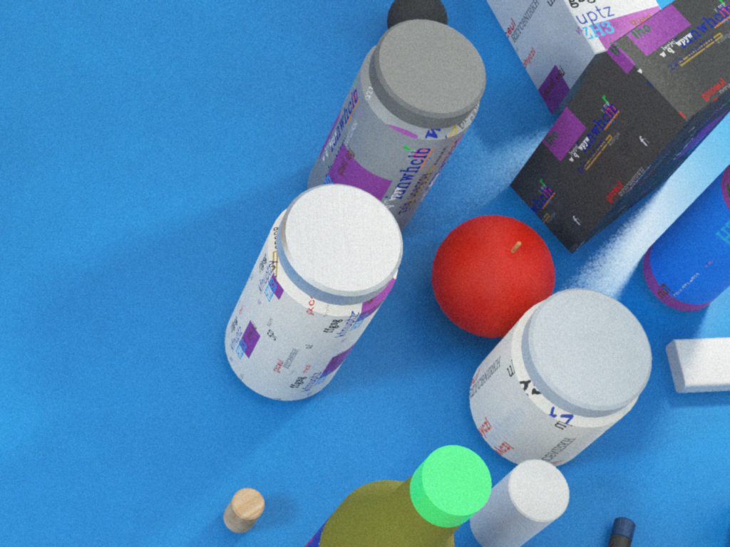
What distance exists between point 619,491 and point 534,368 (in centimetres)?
13.3

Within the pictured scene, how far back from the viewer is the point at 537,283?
0.86 meters

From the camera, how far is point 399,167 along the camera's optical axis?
82.4 cm

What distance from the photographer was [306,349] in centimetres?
78.3

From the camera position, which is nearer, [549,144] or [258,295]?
[258,295]

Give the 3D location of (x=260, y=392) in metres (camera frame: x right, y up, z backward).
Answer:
(-0.059, -0.068, -0.843)

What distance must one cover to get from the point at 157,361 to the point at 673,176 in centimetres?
38.1

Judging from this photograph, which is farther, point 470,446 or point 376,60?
point 470,446

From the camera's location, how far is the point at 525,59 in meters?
1.00

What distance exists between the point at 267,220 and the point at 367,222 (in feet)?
0.54

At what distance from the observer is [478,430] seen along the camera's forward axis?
0.87 meters

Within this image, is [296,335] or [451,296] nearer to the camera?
[296,335]

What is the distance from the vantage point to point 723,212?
86.3cm

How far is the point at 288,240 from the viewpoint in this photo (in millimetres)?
733

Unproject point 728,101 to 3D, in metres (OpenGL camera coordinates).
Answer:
(0.214, 0.101, -0.873)

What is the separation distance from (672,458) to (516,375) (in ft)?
0.50

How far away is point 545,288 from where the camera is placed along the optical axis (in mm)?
868
